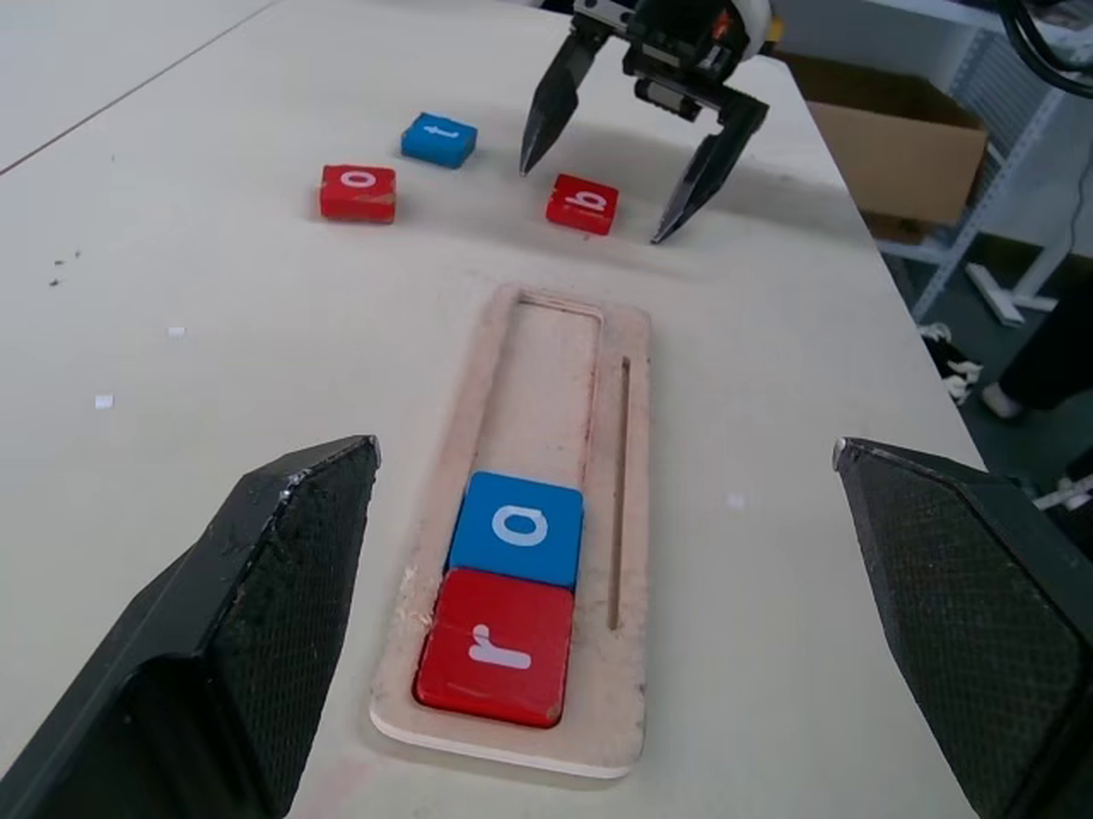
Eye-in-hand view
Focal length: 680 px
The physical width of the wooden tray comes out to 6.2 cm.
The blue block @ (518, 529) has a depth from the camera of 18.0 cm.
To fit around the blue block @ (518, 529), the fingers should spread 3.2 cm.
From the look of it, the wooden tray is 22.1 cm from the camera.
The blue block @ (518, 529) and the wooden tray @ (552, 405) sit about 5.4 cm from each other.
